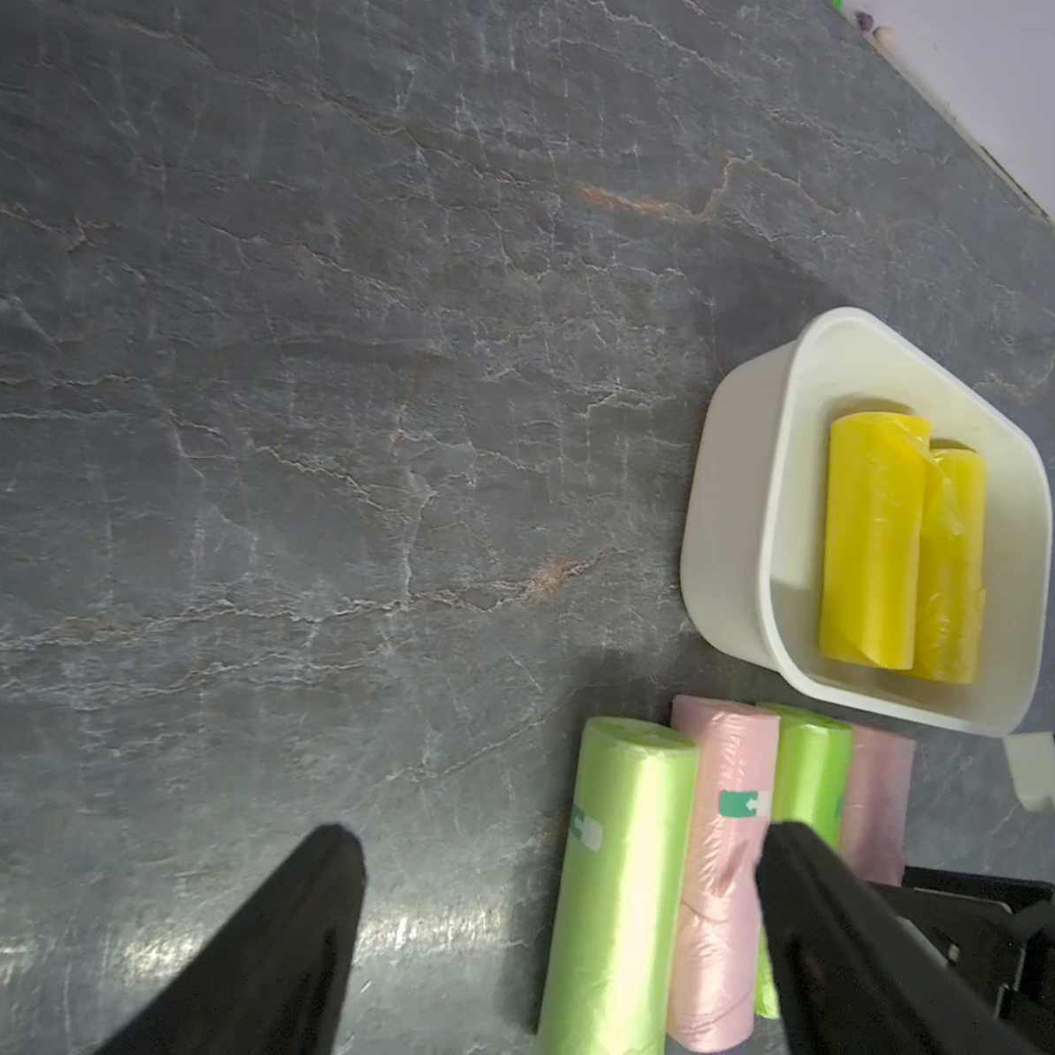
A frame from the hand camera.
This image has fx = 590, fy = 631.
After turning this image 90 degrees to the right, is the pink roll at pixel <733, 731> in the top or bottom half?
bottom

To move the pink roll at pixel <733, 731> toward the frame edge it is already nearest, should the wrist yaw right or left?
left

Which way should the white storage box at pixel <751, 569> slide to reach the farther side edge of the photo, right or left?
left

